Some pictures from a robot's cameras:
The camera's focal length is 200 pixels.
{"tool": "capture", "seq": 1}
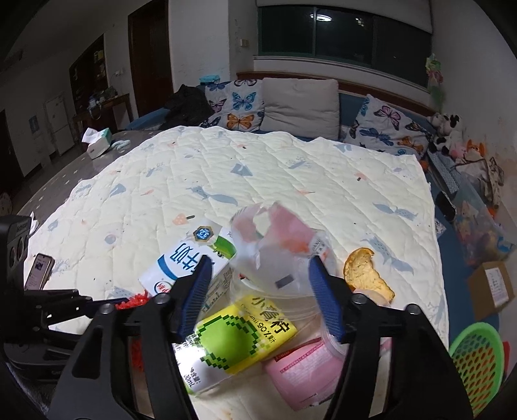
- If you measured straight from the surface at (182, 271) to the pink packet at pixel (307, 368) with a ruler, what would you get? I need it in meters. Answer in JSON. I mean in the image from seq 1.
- {"answer_m": 0.140}
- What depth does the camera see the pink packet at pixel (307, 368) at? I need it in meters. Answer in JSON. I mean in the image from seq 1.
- {"answer_m": 0.116}
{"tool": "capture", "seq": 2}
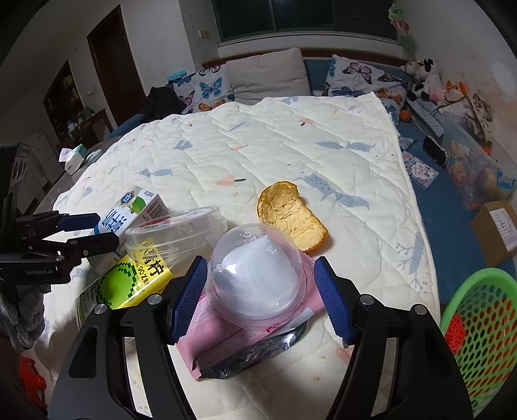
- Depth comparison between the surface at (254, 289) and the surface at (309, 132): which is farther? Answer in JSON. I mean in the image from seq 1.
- {"answer": "surface at (309, 132)"}
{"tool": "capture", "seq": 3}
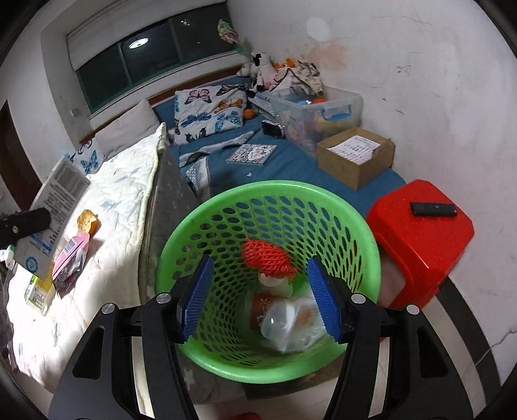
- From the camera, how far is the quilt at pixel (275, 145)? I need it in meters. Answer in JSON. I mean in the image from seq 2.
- {"answer_m": 0.298}
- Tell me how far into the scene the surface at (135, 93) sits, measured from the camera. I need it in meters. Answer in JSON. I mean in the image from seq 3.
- {"answer_m": 1.684}
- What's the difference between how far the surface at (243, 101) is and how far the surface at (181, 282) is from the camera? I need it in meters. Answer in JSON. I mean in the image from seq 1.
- {"answer_m": 1.355}
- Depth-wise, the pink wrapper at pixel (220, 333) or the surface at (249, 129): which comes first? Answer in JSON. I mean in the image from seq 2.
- {"answer": "pink wrapper at pixel (220, 333)"}
